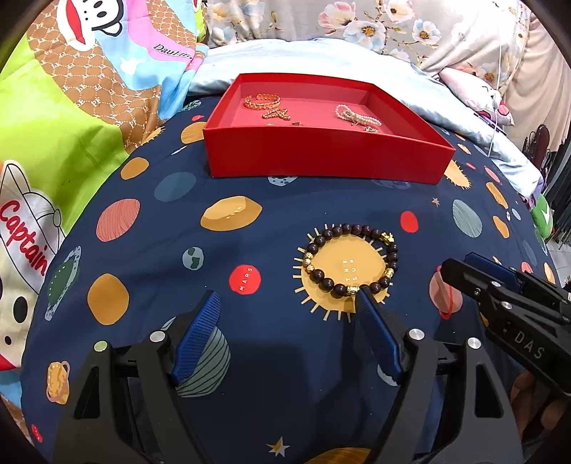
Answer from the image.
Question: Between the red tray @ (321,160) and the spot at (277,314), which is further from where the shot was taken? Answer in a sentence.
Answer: Between the spot at (277,314) and the red tray @ (321,160), the more distant from the lens is the red tray @ (321,160).

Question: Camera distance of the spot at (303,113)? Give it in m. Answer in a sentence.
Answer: In this image, the depth of the spot at (303,113) is roughly 0.288 metres.

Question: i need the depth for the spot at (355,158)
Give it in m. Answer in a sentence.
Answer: In this image, the depth of the spot at (355,158) is roughly 0.175 metres.

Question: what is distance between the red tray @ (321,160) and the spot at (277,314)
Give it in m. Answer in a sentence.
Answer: Taking depth into account, the red tray @ (321,160) and the spot at (277,314) are 0.127 metres apart.

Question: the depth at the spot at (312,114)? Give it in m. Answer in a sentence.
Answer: The range from the camera to the spot at (312,114) is 0.290 metres.

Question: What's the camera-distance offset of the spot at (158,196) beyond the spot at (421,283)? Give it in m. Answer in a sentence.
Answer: Along the depth axis, the spot at (158,196) lies beyond the spot at (421,283) by 0.037 metres.

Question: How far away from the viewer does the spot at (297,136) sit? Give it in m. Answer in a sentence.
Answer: The spot at (297,136) appears at a camera distance of 0.157 metres.

